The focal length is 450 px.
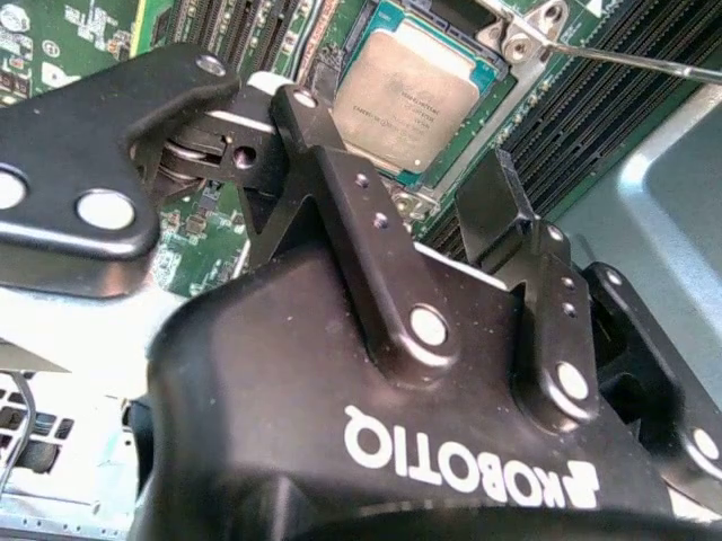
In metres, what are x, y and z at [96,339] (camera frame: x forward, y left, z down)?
(0.070, 0.042, 0.012)

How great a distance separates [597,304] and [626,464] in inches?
1.99

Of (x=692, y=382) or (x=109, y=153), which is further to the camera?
(x=692, y=382)

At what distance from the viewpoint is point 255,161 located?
12.2cm

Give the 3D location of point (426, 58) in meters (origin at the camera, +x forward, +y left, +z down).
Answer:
(0.147, -0.022, -0.068)

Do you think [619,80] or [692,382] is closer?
[692,382]

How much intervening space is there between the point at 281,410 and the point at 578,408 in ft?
0.17

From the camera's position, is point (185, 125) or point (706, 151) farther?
point (706, 151)

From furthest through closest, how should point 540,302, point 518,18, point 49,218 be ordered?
point 518,18 → point 540,302 → point 49,218

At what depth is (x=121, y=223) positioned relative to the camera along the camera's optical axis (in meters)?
0.07

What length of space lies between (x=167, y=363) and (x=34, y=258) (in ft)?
0.08

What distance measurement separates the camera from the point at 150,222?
0.07 meters

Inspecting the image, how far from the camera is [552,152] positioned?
0.555ft

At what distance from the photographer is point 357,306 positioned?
0.257 ft

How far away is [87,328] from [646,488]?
0.339 feet

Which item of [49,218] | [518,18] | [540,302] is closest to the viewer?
[49,218]

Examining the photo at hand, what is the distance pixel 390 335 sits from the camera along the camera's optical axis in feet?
0.23

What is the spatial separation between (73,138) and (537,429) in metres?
0.10

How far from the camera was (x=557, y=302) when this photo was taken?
0.329 feet

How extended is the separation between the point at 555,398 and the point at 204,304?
6.1 centimetres

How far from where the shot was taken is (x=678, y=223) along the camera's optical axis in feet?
0.51

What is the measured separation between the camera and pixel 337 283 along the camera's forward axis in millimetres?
82

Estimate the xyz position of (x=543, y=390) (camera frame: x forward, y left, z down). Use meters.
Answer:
(0.079, -0.033, 0.023)
